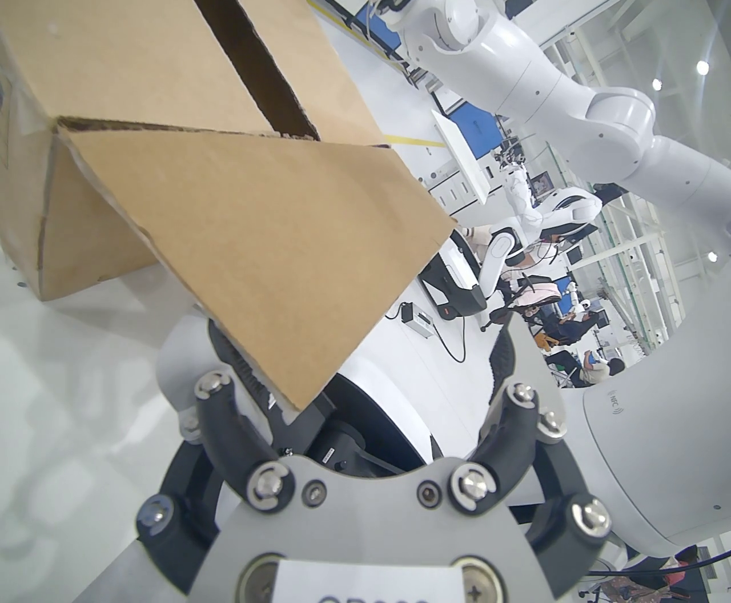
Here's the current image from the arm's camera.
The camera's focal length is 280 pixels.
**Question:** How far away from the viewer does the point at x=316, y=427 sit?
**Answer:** 71.3 cm.

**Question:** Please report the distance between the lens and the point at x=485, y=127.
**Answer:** 516.4 cm from the camera.

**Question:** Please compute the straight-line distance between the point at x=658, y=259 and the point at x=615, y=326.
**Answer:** Estimated: 182.8 cm.

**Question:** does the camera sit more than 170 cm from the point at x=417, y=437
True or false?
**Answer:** false

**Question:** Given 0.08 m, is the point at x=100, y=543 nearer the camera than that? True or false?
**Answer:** false

